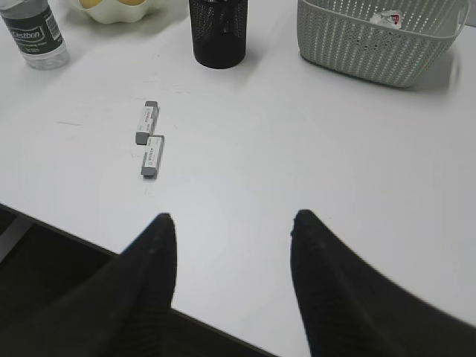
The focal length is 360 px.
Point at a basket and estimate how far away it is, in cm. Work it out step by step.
Pixel: (338, 39)
Edge pixels: (299, 43), (451, 43)
Size in pixels = 451 − 299 = 152 px
Real size ≈ 18.2 cm
Distance from the camera = focal length × real size ÷ size in pixels = 360 × 18.2 ÷ 152 = 43.1 cm
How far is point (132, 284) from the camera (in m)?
0.078
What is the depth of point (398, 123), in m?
0.449
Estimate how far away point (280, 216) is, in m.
0.369
